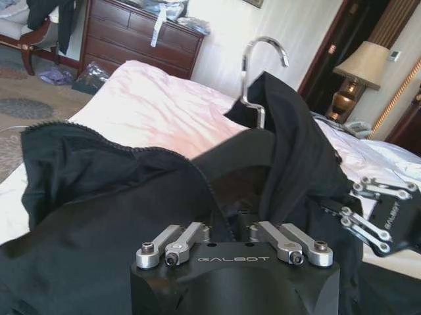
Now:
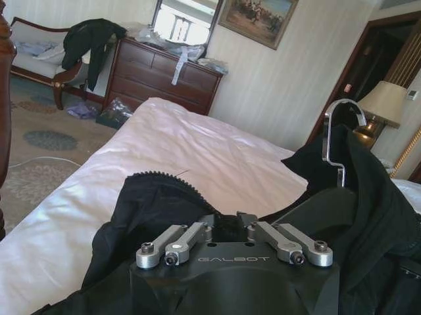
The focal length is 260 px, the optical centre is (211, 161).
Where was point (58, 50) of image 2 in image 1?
[20, 6]
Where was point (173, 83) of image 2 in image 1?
[153, 44]
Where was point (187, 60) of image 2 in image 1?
[166, 19]
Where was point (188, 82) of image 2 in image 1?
[168, 44]
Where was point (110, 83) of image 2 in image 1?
[84, 45]
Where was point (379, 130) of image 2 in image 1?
[360, 93]
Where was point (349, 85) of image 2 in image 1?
[333, 46]
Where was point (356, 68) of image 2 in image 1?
[342, 28]
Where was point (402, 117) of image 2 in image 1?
[382, 79]
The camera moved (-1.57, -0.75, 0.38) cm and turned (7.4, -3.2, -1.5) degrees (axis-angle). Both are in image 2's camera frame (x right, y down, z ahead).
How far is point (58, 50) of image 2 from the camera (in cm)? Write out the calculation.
In image 1: (20, 6)
Lens distortion: small
Without the rotation = (20, 6) rotated by (-7.4, 3.2, 1.5) degrees = (56, 49)
Shift in x = 56 - 58 = -2 px, too small to triangulate
Estimated depth ~ 253.3 cm
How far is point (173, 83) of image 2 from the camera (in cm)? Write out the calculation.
In image 1: (153, 44)
Lens distortion: small
Without the rotation = (153, 44) rotated by (-7.4, 3.2, 1.5) degrees = (173, 82)
Shift in y = 82 - 83 = -1 px, too small to triangulate
Estimated depth ~ 285.9 cm
